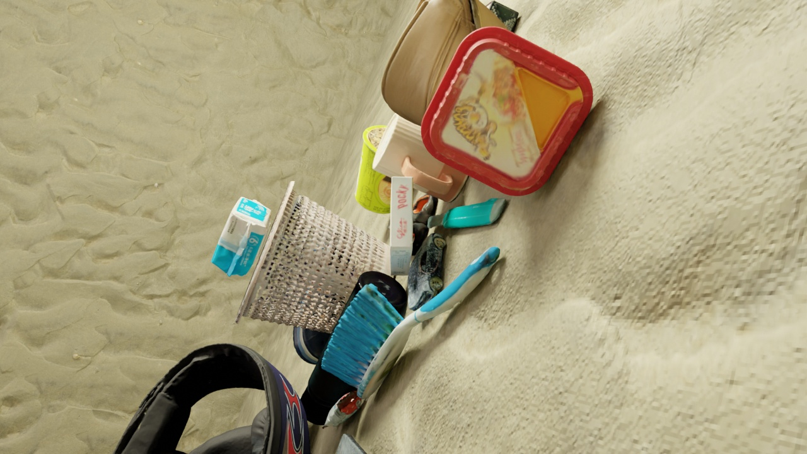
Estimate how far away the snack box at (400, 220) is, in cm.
70.8
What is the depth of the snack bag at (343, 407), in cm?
77.4
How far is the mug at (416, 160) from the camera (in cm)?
71.3
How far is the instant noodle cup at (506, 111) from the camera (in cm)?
50.6
